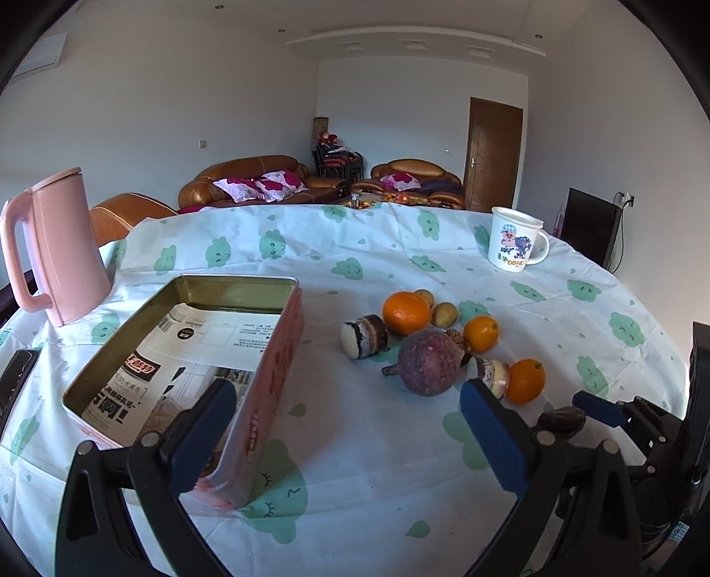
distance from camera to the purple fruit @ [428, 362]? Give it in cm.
17.5 cm
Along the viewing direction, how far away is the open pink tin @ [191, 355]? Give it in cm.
21.9 cm
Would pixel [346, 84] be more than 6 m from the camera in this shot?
No
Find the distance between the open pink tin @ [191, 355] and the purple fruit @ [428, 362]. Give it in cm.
20.5 cm
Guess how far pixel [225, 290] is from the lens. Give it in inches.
10.6 in
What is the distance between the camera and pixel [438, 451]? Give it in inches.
6.0 in
